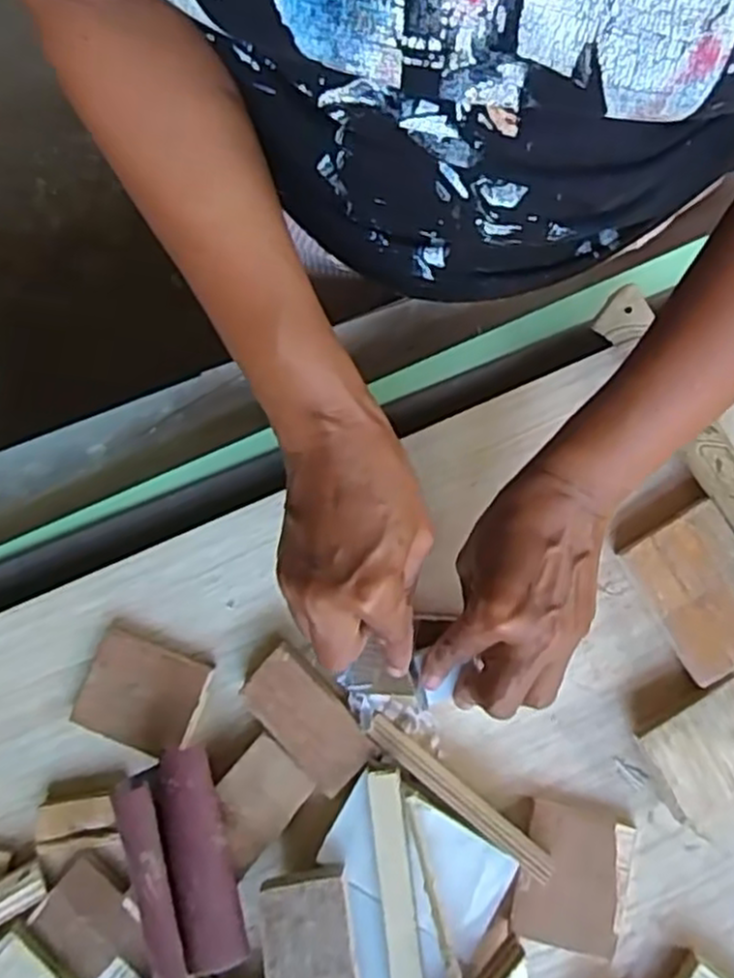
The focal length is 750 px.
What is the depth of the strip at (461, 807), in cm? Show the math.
Endpoints: (371, 722), (551, 875)
Real span ≈ 12.3 cm
Apparent span = √((551 - 371)² + (875 - 722)²) = 236 px
Distance from the camera = focal length × real span / apparent span = 750 × 12.3 / 236 = 39.1 cm
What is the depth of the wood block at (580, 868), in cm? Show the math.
Endpoints: (589, 805), (559, 948)
Real span ≈ 7.7 cm
Apparent span = √((589 - 559)² + (948 - 805)²) = 146 px
Distance from the camera = focal length × real span / apparent span = 750 × 7.7 / 146 = 39.6 cm
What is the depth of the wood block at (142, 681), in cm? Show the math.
Endpoints: (88, 667), (200, 716)
Real span ≈ 6.7 cm
Apparent span = √((200 - 88)² + (716 - 667)²) = 122 px
Distance from the camera = focal length × real span / apparent span = 750 × 6.7 / 122 = 41.2 cm
